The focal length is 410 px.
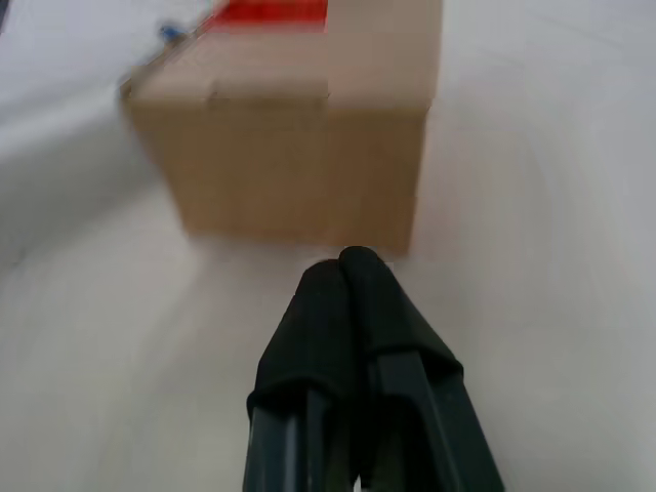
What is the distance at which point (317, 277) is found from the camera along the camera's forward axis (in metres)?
0.081

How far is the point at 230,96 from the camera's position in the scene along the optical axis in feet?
0.387

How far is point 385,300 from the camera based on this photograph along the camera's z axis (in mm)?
69

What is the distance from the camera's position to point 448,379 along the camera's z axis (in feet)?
0.213

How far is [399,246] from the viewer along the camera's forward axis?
0.506 feet

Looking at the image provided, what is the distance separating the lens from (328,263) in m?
0.088
